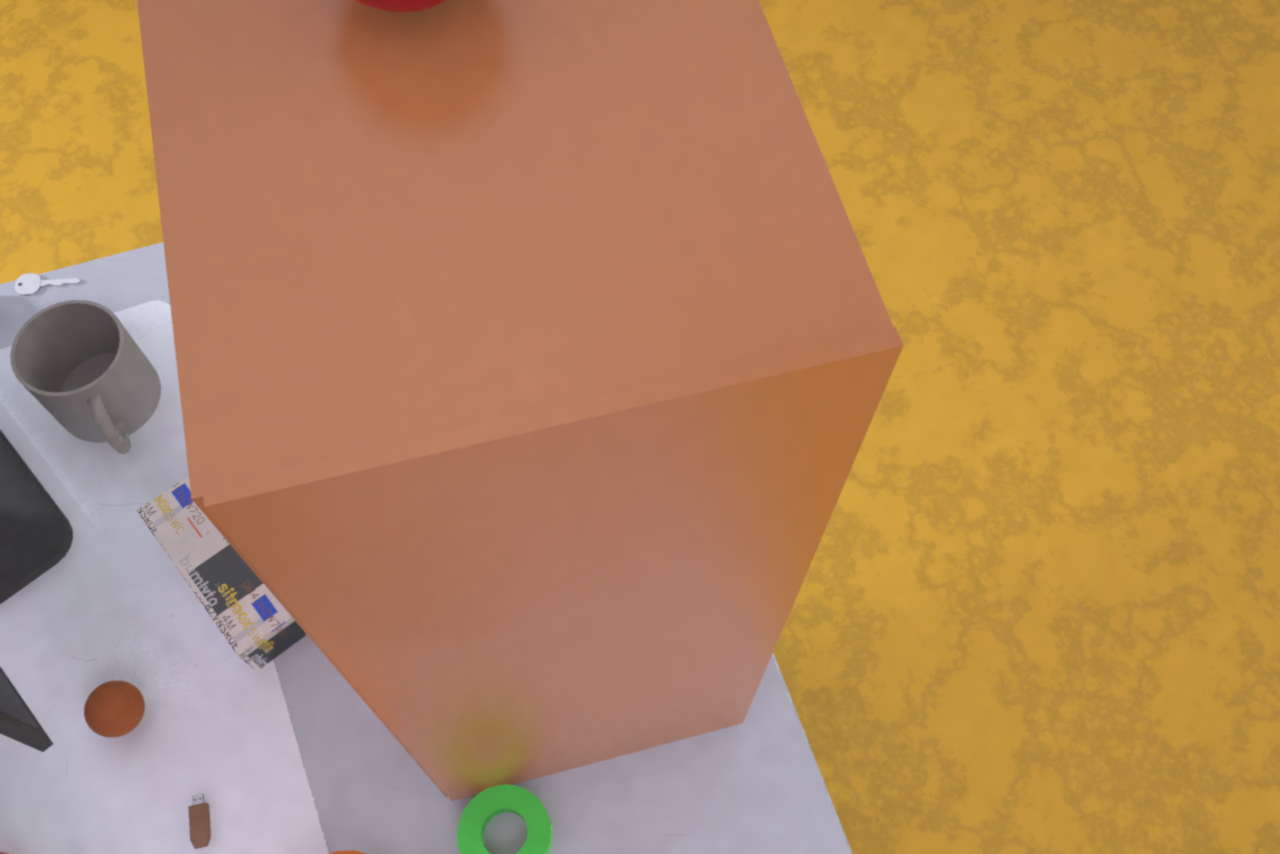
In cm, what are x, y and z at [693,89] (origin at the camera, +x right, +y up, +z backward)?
(1.9, 11.8, -41.5)

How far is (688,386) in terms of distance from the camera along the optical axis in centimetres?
36.4

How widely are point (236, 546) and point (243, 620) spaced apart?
0.498 m

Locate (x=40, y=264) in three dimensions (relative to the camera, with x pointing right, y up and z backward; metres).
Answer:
(-0.896, 0.243, -1.779)

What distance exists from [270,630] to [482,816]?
19.9cm

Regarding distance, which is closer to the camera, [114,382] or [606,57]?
[606,57]

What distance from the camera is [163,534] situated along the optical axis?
87.4 centimetres

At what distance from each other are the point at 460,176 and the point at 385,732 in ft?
1.868

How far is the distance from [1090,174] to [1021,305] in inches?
11.11

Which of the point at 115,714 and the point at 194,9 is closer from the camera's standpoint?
the point at 194,9

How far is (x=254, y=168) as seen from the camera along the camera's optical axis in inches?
15.67

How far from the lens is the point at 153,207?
1.827 meters

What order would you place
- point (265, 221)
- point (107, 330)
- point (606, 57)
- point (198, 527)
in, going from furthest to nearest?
point (107, 330) → point (198, 527) → point (606, 57) → point (265, 221)

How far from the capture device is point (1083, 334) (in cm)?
174.9

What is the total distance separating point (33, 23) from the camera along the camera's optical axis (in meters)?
1.986

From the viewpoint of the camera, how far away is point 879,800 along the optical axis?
1.455m

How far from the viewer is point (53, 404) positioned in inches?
35.38
